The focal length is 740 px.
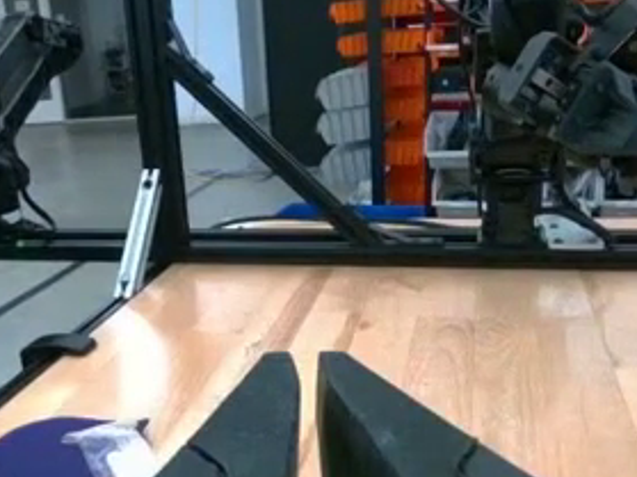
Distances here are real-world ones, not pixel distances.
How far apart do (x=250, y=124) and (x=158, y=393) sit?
1.077 feet

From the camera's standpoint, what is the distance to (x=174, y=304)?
689 millimetres

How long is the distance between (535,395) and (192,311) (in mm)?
308

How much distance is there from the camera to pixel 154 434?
0.47 m

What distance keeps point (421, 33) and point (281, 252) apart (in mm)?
1928

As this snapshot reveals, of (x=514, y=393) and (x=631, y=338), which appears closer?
(x=514, y=393)

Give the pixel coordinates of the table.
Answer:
(309, 370)

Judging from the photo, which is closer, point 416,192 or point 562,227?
point 562,227

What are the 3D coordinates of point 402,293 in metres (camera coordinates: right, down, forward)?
(0.074, 0.051, 0.690)

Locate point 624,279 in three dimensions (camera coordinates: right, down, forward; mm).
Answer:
(270, 38, 696)

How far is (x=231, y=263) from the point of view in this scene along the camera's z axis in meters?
0.80

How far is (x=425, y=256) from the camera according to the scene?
0.75 meters

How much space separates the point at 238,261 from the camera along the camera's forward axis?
0.80 meters

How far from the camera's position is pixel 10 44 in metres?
0.82

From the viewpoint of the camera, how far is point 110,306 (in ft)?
2.26

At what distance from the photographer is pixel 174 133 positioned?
30.61 inches

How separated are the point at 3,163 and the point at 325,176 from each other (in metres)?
2.20

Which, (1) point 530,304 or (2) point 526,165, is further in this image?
(2) point 526,165
